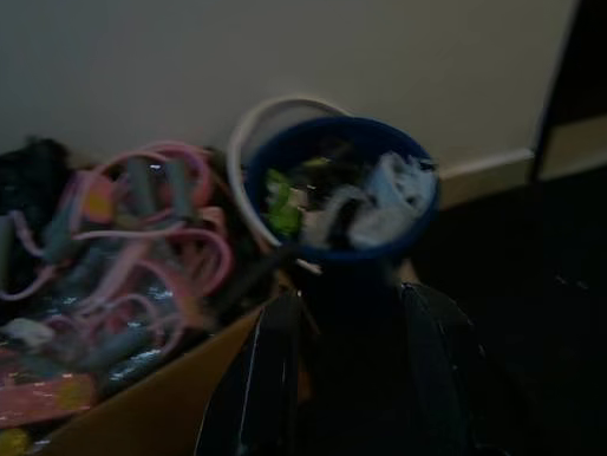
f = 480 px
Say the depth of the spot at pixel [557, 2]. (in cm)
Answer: The depth at the spot at pixel [557, 2] is 82.0 cm.
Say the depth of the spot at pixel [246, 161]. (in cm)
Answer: Looking through the camera, the spot at pixel [246, 161] is about 86.9 cm away.
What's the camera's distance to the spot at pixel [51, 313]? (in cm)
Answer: The distance between the camera and the spot at pixel [51, 313] comes out to 65.3 cm.
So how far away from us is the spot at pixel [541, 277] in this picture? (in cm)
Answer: The spot at pixel [541, 277] is at a depth of 95.8 cm.
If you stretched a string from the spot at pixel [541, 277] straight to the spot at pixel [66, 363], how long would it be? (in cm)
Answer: As the crow flies, the spot at pixel [541, 277] to the spot at pixel [66, 363] is 84.8 cm.
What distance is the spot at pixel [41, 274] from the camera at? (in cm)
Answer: Seen from the camera, the spot at pixel [41, 274] lies at a depth of 64.9 cm.
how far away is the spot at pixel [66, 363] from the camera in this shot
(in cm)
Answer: The spot at pixel [66, 363] is at a depth of 56.8 cm.
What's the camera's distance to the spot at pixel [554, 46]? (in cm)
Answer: As far as I can tell, the spot at pixel [554, 46] is 88.2 cm from the camera.
